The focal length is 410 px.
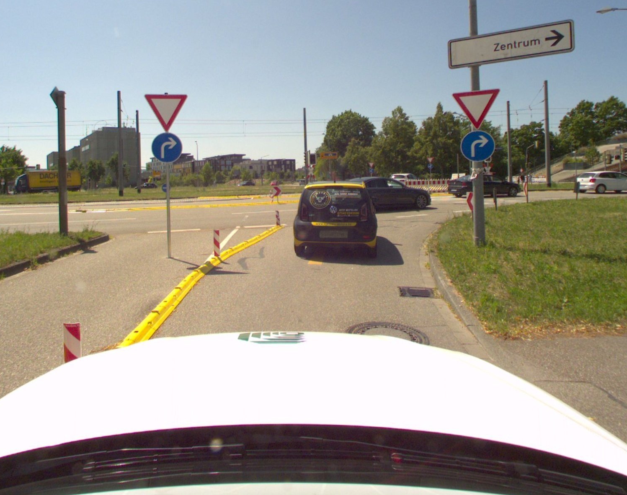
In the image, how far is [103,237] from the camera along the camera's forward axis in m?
9.78

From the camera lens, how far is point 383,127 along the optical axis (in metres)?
68.9

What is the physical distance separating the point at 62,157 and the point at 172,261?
4.93 m

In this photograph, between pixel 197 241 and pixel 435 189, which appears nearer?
pixel 197 241

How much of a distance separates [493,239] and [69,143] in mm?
10375

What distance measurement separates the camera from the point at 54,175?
56.2m

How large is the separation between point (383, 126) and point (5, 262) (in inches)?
2673

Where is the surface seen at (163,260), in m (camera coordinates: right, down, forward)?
(-2.96, 0.24, 7.80)

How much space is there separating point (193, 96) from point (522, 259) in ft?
21.7

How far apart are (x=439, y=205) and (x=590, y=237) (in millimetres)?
11395

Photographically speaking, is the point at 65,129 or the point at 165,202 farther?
the point at 165,202

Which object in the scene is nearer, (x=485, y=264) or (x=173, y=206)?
(x=485, y=264)

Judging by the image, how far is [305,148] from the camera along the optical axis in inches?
1694

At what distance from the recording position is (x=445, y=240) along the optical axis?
28.6ft

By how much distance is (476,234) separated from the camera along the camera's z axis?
9.70m

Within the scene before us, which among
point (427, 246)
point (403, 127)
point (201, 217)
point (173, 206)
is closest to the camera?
point (427, 246)

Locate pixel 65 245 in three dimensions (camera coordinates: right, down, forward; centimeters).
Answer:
(-538, -2, 830)

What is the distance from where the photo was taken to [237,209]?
18.6 m

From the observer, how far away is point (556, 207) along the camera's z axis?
55.2 ft

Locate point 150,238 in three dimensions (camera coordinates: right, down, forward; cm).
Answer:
(-432, -21, 1036)

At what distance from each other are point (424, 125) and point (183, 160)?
60.3 m

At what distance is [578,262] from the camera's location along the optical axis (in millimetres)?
6768

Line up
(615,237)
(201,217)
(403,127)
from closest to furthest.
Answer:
(615,237)
(201,217)
(403,127)
